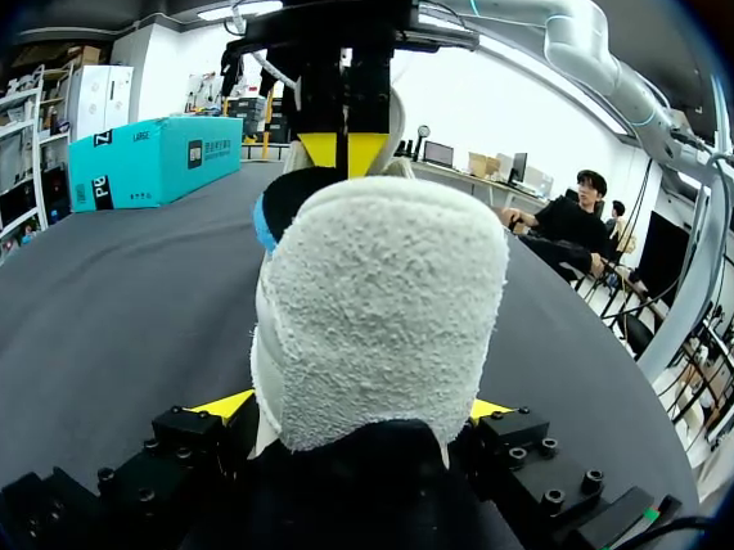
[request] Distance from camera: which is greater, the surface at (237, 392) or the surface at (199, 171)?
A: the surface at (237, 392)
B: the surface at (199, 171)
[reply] B
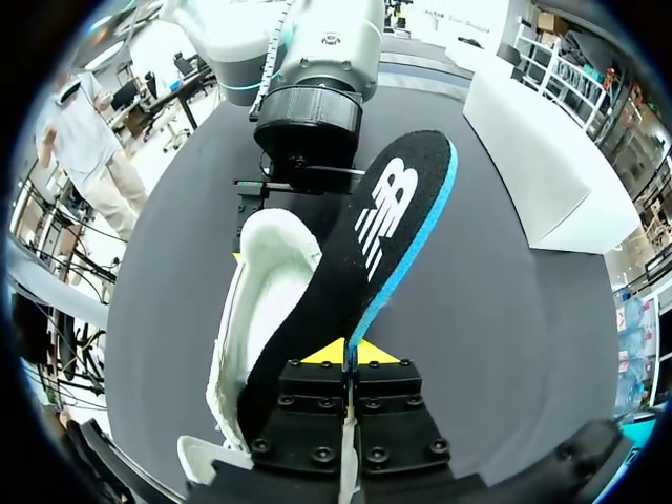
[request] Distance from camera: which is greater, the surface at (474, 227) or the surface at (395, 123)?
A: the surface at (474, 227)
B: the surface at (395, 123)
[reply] B
